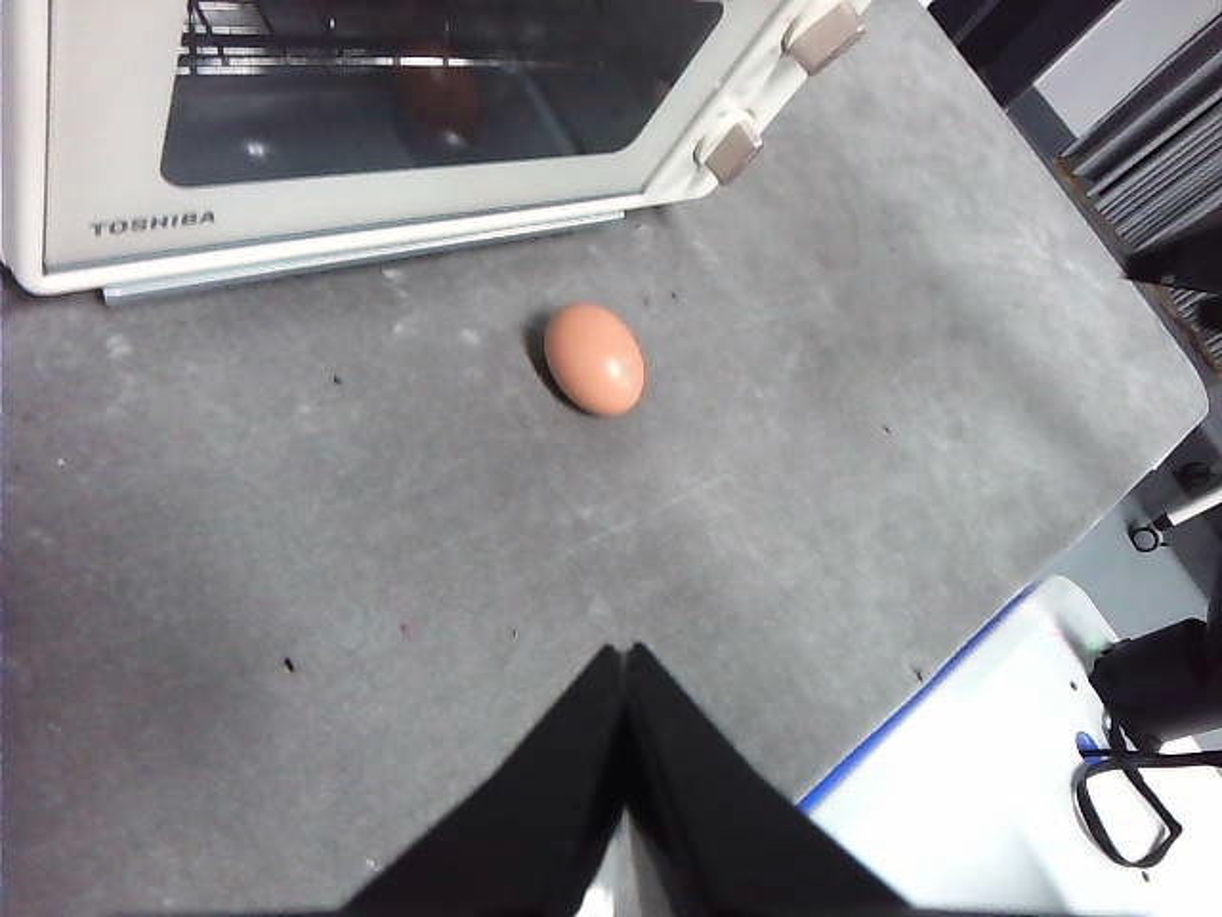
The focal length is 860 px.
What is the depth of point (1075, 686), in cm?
52.7
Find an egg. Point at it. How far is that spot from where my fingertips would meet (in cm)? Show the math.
Where the fingertips would meet: at (632, 667), depth ≈ 12.3 cm
Egg: at (592, 352), depth ≈ 41.1 cm
Forward = object depth − fingertip depth = 41.1 − 12.3 = 28.8 cm
Right of the fingertips ≈ -1.7 cm
Down from the fingertips ≈ -8.0 cm
Straight-line distance = √(forward² + right² + down²) = √(28.8² + (-1.7)² + (-8.0)²) = 29.9 cm
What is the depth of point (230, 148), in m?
0.288
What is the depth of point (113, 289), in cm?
31.9
